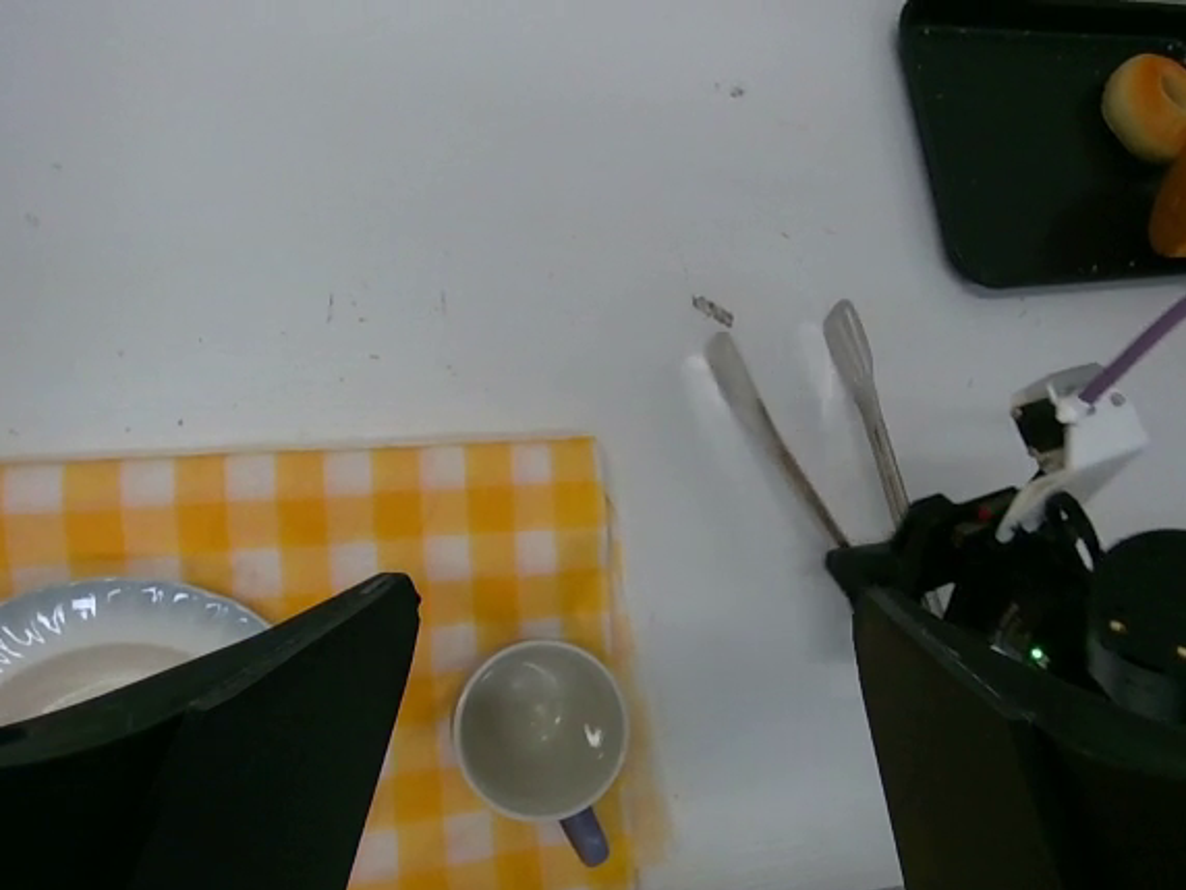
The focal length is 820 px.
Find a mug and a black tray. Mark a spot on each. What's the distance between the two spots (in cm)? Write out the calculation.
Mug: pixel (542, 725), depth ≈ 44.1 cm
Black tray: pixel (1043, 202), depth ≈ 64.2 cm
Offset across the image ≈ 51.4 cm
Depth offset = 64.2 - 44.1 = 20.1 cm
Total distance = √(offset across the image² + depth offset²) = √(51.4² + 20.1²) = 55.2 cm
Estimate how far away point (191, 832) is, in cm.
7.9
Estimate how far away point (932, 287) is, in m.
0.598
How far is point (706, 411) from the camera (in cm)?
52.9
